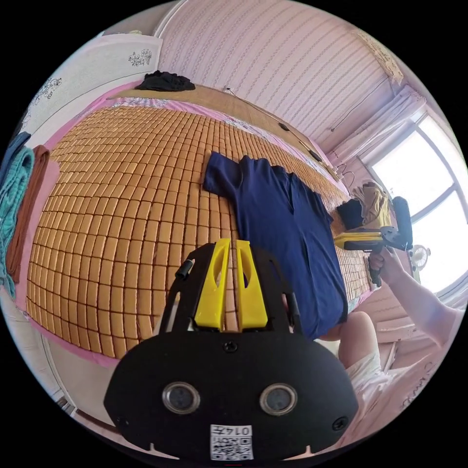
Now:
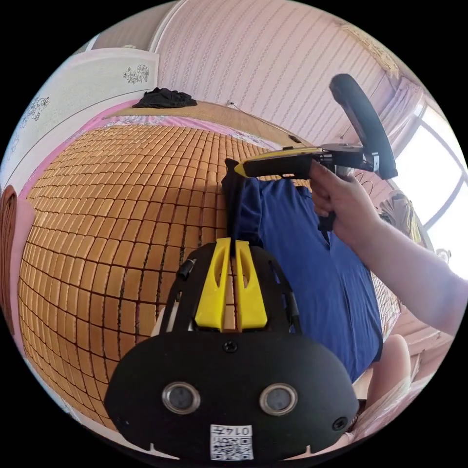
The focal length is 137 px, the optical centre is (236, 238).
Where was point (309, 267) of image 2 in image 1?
[274, 220]
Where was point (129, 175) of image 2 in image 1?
[146, 149]
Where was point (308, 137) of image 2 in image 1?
[299, 126]
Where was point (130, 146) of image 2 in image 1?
[142, 125]
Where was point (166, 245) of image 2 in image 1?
[178, 193]
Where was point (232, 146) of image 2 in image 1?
[225, 130]
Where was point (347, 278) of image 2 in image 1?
[308, 237]
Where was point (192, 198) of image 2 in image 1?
[194, 167]
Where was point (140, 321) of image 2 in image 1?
[159, 235]
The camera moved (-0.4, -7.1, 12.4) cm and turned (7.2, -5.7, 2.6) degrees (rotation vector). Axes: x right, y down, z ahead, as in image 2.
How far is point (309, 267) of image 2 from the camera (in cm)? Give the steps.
Same point in image 1: (274, 220)
Lens distortion: too large to triangulate
Depth by eye ≈ 26.2 cm
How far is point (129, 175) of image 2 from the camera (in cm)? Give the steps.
Same point in image 1: (146, 149)
Lens distortion: too large to triangulate
Depth by eye ≈ 23.0 cm
